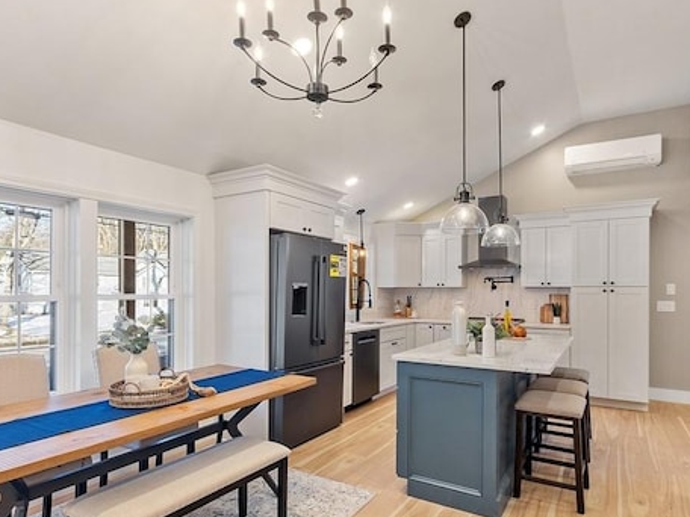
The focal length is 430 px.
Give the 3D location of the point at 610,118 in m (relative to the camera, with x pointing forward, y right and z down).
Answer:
(5.42, 3.39, -1.77)

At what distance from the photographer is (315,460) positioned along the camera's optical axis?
11.1 ft

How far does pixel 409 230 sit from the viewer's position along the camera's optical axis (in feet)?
20.8

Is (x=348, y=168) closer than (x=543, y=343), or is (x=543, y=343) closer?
(x=543, y=343)

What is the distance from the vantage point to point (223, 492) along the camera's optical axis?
203 centimetres

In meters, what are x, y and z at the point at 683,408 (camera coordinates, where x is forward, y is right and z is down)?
(4.57, 3.81, 1.70)

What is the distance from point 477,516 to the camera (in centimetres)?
246

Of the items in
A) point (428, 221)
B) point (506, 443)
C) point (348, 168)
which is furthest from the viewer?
point (428, 221)

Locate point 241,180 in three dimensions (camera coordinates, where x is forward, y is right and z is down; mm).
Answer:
(3738, -856, -644)

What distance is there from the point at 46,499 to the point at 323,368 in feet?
7.00

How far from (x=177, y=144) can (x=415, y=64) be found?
1978 millimetres

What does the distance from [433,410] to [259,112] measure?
8.36 feet

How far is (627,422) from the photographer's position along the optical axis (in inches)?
164

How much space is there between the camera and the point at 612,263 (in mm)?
4812

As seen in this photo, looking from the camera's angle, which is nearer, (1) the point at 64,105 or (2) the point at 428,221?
(1) the point at 64,105

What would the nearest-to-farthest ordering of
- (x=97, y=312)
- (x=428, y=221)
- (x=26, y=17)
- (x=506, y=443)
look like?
1. (x=26, y=17)
2. (x=506, y=443)
3. (x=97, y=312)
4. (x=428, y=221)

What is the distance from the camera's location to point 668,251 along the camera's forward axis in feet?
16.3

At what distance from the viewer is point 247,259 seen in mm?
3690

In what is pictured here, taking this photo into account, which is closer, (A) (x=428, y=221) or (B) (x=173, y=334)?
(B) (x=173, y=334)

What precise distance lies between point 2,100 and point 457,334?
3042 millimetres

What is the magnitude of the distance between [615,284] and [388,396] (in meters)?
2.98

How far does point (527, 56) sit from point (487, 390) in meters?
3.02

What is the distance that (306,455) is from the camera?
348 centimetres
